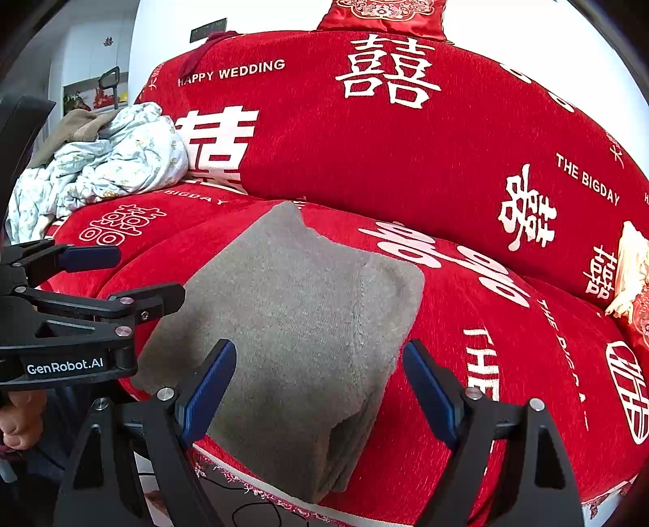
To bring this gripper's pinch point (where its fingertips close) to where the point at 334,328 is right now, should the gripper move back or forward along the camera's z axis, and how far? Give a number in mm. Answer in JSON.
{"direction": "forward", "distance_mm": 60}

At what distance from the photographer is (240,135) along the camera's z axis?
0.604 metres

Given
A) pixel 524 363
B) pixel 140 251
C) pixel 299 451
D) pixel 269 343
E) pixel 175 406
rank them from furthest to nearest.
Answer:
1. pixel 140 251
2. pixel 524 363
3. pixel 269 343
4. pixel 299 451
5. pixel 175 406

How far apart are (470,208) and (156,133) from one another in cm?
87.1

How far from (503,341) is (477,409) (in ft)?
0.838

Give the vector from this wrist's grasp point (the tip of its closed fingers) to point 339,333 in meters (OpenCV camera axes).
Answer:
(0.015, 0.007, 0.056)

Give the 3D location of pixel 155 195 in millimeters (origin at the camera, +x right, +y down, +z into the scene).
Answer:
(-438, -218, 544)

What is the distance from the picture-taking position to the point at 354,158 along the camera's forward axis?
51.1cm

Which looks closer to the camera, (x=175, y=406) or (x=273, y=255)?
(x=175, y=406)

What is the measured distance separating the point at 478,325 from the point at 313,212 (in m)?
0.410

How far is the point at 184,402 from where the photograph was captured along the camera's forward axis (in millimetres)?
68

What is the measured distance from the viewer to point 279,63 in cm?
50.8

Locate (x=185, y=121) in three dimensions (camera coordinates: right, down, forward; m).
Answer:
(-0.450, -0.525, 0.639)

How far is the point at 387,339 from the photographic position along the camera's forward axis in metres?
0.181

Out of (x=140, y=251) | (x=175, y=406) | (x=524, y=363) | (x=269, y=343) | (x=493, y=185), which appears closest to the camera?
(x=175, y=406)

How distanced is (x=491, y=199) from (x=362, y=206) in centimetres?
30.7

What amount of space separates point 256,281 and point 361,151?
0.427m

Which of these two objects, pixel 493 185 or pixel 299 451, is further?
pixel 493 185

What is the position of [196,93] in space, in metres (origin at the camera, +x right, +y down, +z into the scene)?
(-0.415, -0.623, 0.604)

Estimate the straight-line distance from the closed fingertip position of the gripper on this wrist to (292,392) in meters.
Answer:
0.051

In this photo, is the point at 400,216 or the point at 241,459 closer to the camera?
the point at 241,459

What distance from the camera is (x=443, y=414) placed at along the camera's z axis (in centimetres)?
6.9

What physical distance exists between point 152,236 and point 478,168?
0.686 metres

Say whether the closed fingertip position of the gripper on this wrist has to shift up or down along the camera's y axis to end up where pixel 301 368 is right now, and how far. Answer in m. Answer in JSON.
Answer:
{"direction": "down", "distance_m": 0.027}

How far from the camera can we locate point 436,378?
0.270ft

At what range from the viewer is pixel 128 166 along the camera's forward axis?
0.518 m

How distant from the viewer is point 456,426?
0.062 meters
